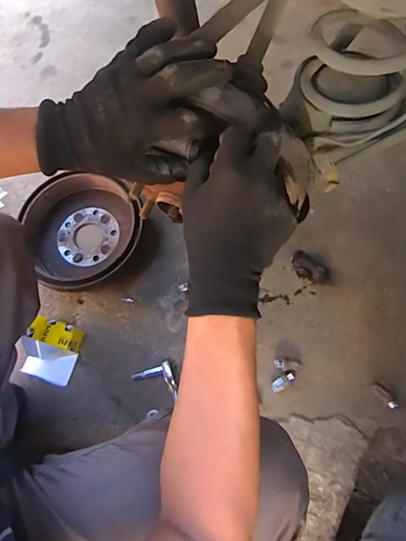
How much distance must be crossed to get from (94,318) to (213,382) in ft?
1.774

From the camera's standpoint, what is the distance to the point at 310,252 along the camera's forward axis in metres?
0.805

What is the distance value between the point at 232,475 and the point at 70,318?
59.2 centimetres

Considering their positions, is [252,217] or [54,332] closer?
[252,217]

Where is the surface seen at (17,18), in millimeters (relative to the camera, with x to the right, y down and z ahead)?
(-525, -714, 1099)

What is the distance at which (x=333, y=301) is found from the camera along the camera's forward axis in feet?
2.493

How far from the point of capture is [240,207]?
31.1cm

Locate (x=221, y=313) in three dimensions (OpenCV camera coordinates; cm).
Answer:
(1.5, 3.6, 32.0)

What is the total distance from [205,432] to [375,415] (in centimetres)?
51.3

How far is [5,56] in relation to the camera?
3.479 feet

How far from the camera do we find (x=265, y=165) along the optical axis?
0.312 metres

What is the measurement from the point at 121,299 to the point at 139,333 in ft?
0.268

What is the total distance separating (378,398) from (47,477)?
56.1 cm

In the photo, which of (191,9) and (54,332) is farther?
(54,332)

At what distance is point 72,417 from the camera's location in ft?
2.417

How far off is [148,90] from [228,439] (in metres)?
0.293

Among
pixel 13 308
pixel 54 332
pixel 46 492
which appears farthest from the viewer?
pixel 54 332

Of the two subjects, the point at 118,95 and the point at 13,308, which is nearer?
the point at 118,95

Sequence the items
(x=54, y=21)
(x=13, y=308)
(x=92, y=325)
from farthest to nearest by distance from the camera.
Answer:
(x=54, y=21) > (x=92, y=325) > (x=13, y=308)

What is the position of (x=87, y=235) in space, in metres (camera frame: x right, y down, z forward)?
(-0.257, -0.078, 0.859)

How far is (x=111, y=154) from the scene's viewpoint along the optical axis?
0.353 metres

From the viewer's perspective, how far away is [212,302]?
32.1 cm

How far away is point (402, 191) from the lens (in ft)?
2.730
